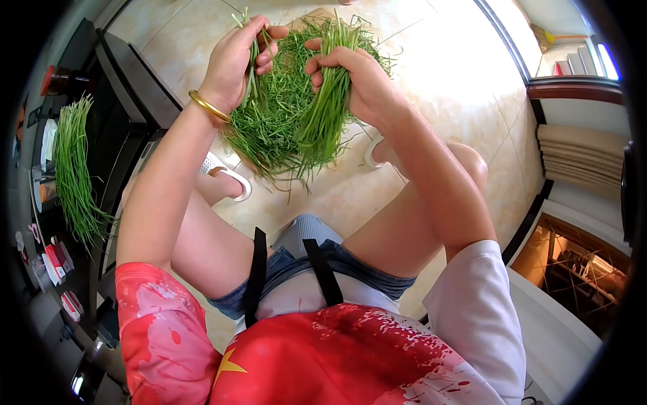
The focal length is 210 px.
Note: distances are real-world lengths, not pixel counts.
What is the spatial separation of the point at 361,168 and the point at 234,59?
0.617 meters

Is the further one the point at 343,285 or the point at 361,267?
the point at 361,267

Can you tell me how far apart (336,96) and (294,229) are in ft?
1.774

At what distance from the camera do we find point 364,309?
23.6 centimetres

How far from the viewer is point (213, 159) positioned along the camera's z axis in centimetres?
60.8

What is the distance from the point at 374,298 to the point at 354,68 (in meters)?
0.368

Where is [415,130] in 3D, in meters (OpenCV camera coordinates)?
(0.102, -0.072, 0.206)

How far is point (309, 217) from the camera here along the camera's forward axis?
2.382 feet

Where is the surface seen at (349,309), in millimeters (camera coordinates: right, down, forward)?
(34, 147, 236)

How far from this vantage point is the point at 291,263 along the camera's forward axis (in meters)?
0.431

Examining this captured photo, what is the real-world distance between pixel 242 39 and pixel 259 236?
37.1 cm

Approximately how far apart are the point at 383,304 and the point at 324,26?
2.844ft

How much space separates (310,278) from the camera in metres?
0.354

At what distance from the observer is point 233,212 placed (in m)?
0.695

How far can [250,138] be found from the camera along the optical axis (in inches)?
24.78

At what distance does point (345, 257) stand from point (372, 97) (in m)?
0.321

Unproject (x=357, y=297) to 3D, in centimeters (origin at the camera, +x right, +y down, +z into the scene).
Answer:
(6.1, 18.0, 32.7)

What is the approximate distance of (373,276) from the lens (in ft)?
1.230

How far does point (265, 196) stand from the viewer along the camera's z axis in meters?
0.704
